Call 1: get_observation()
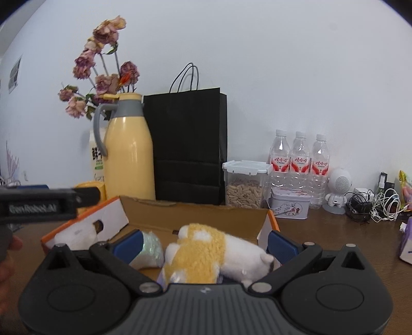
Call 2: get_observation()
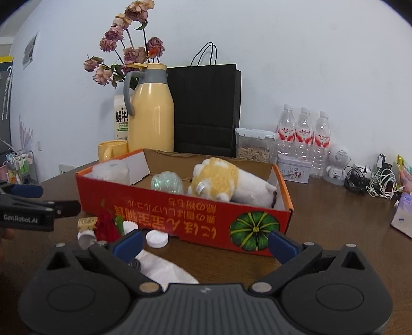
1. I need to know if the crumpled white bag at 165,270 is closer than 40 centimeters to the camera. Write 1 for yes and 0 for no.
1
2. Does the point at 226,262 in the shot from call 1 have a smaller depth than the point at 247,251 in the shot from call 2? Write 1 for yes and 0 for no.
1
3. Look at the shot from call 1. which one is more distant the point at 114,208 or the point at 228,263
the point at 114,208
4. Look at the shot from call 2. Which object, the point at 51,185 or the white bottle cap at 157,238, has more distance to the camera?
the point at 51,185
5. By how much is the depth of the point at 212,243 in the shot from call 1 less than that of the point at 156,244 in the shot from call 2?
3.1 centimeters
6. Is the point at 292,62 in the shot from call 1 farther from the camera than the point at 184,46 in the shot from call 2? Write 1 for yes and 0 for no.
0
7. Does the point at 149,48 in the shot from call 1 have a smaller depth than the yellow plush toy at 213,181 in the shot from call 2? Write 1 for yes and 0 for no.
0
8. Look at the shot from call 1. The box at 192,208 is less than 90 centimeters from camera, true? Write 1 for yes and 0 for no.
1
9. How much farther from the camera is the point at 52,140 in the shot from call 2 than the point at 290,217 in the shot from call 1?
58.3 centimeters
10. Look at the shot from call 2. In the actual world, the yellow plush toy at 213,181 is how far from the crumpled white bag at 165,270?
about 11.6 centimeters
